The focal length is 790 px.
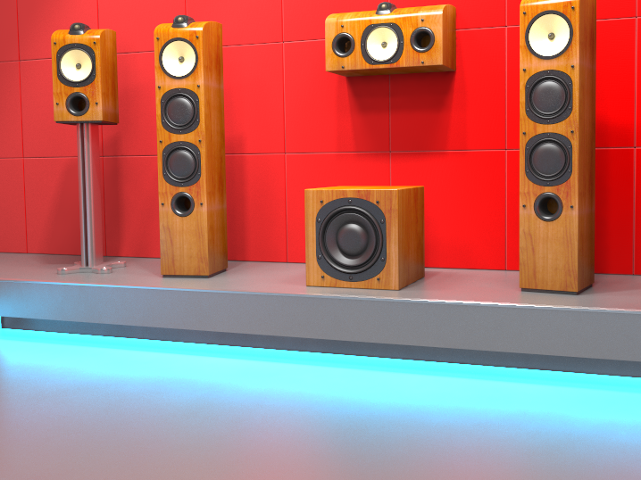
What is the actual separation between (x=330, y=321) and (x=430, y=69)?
1.16 meters

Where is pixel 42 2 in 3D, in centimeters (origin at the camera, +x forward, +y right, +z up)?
(404, -140, 120)

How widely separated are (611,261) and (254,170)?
1.61 metres

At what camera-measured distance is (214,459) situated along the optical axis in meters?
1.93

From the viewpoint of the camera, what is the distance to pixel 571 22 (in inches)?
101

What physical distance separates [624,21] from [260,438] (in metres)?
2.11

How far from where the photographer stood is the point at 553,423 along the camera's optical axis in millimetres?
2113

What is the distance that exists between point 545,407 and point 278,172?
1.79 metres

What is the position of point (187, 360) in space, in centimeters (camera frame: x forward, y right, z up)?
(290, -48, -43)

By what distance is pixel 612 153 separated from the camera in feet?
10.00

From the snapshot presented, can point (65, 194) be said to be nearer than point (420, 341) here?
No

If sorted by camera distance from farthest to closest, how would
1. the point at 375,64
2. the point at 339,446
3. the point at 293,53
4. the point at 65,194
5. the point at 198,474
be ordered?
the point at 65,194
the point at 293,53
the point at 375,64
the point at 339,446
the point at 198,474

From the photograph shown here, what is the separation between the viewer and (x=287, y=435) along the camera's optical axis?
2074 mm

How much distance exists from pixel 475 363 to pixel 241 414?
2.96 ft

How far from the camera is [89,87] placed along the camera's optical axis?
131 inches

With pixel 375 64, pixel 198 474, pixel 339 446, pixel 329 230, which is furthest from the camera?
pixel 375 64

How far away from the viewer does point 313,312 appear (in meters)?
2.74

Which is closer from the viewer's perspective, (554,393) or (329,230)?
(554,393)

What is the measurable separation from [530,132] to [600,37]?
67 cm

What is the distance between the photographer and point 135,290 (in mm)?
3022

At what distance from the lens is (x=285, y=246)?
3.64m

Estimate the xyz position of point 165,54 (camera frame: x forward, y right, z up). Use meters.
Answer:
(3.15, -0.61, 0.73)

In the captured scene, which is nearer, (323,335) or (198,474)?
(198,474)
